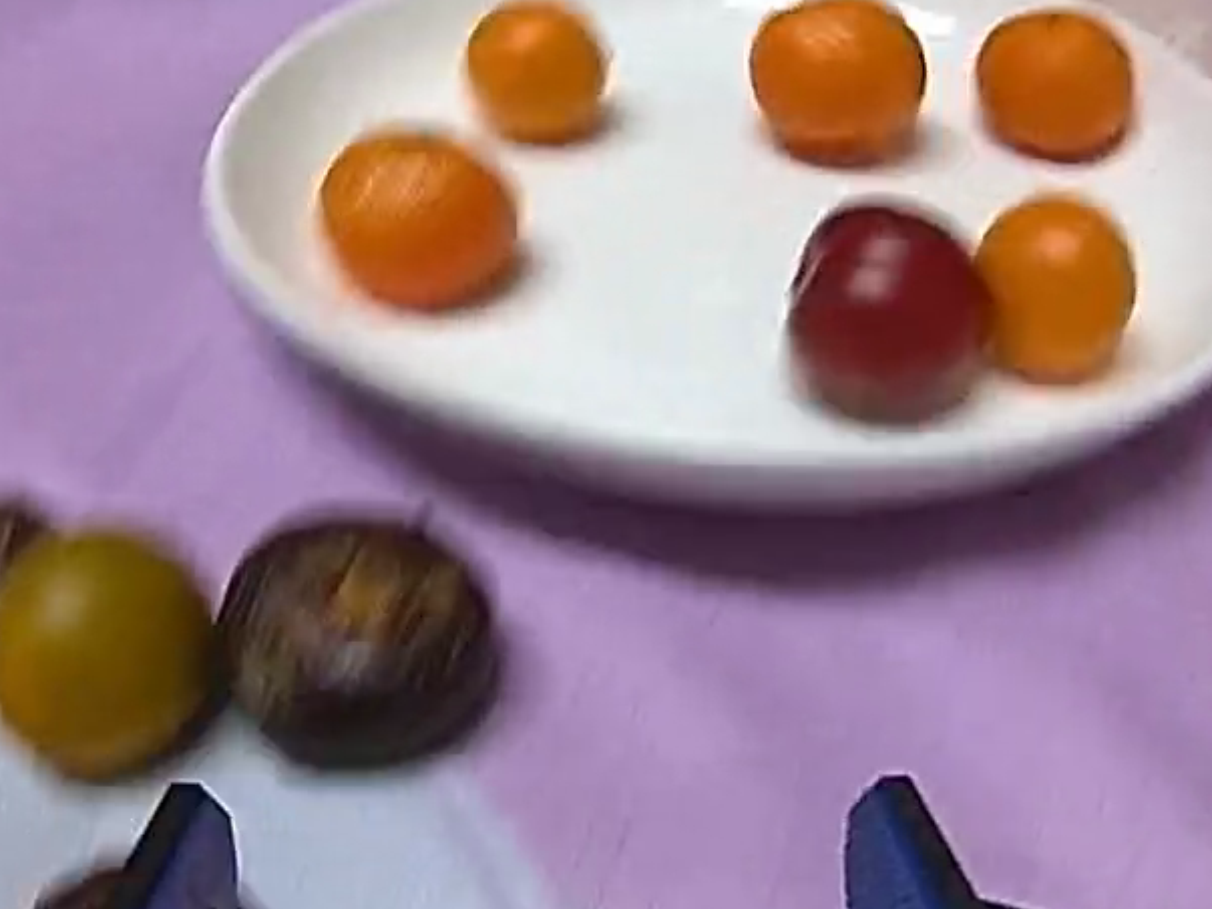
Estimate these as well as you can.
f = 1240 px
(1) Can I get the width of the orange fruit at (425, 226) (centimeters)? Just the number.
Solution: 4.0
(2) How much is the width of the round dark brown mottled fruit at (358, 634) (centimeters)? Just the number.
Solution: 4.1
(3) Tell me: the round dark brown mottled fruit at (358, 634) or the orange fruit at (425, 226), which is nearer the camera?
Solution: round dark brown mottled fruit
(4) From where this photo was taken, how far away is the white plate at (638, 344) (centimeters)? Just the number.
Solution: 25.0
